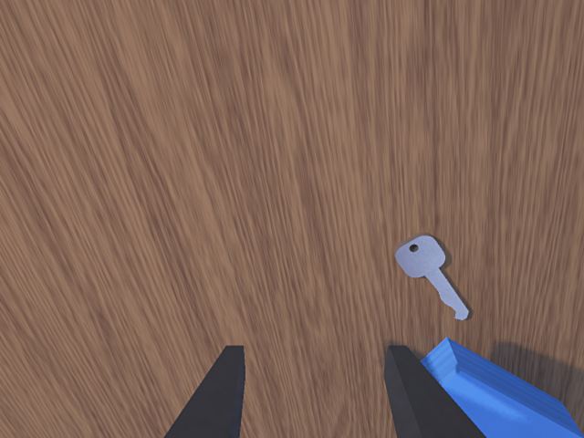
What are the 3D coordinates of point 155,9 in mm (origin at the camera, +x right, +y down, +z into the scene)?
(-48, -74, 139)

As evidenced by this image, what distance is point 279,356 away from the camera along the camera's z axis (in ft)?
0.68

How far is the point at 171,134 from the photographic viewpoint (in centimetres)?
15.8

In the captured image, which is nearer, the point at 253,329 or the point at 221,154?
the point at 221,154

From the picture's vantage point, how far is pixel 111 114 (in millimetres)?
156

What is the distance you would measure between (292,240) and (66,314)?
128mm

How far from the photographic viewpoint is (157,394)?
22.7 cm

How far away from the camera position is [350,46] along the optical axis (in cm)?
14.0

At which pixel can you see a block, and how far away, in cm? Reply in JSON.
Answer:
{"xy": [497, 396], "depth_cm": 18.2}

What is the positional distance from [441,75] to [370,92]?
26 millimetres

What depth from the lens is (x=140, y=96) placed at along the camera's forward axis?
15.2 cm

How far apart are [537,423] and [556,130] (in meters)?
0.14

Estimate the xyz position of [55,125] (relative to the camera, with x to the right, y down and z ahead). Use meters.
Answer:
(-0.097, -0.038, 0.160)

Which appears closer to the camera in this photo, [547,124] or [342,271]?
[547,124]

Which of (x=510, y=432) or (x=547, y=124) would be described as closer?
(x=547, y=124)

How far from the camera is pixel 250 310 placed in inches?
7.71

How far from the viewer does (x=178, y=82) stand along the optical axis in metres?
0.15

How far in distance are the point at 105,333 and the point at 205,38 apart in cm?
15.9

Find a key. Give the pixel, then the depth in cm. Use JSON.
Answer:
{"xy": [429, 266], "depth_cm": 17.5}
